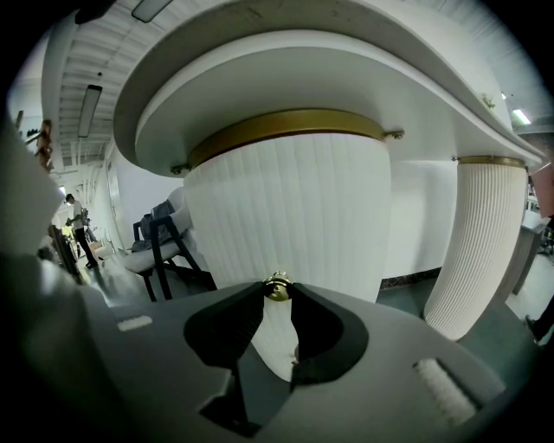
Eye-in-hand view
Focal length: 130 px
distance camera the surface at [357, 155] The camera is 86 millimeters from the surface at [357, 155].
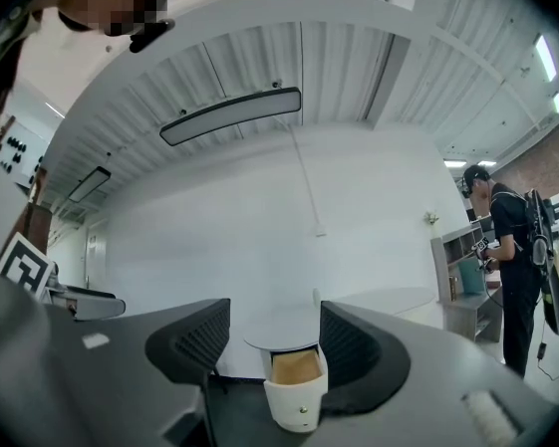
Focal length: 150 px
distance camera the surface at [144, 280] The camera is 1257 millimeters from the surface at [144, 280].
